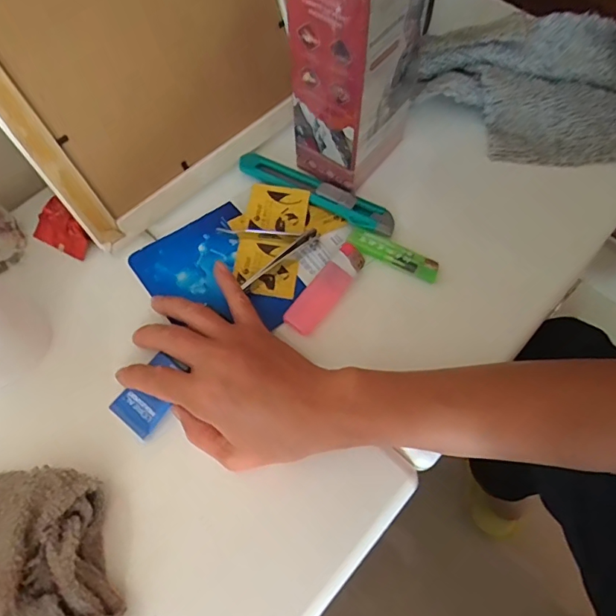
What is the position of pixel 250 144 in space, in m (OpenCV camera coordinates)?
(-0.051, -0.147, 0.439)

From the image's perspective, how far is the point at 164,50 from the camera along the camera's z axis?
1.193 ft

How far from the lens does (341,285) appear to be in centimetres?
37.8

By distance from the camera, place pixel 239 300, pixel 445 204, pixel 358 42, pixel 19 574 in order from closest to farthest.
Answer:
pixel 19 574 < pixel 358 42 < pixel 239 300 < pixel 445 204

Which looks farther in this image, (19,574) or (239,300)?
(239,300)

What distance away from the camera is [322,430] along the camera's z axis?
0.297m

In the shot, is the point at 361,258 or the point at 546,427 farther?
the point at 361,258

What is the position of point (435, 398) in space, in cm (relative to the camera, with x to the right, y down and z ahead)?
(7.9, 5.6, 29.6)

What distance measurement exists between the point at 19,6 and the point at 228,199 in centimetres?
18.3

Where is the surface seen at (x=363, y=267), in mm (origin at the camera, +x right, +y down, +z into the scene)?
(44, -32, 384)

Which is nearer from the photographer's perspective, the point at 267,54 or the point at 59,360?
the point at 59,360

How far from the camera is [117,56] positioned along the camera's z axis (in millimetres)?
348

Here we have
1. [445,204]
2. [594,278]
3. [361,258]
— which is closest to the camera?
[361,258]

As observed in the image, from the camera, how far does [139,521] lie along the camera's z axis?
0.318 metres

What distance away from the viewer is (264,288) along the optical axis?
0.382m

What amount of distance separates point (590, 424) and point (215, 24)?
0.391m

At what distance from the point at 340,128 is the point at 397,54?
2.54 inches

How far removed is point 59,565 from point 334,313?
8.99 inches

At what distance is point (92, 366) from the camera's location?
1.186 feet

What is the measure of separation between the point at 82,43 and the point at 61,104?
43 millimetres

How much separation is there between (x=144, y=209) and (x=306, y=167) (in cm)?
14.2

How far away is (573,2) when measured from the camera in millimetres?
593

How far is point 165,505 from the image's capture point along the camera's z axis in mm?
321
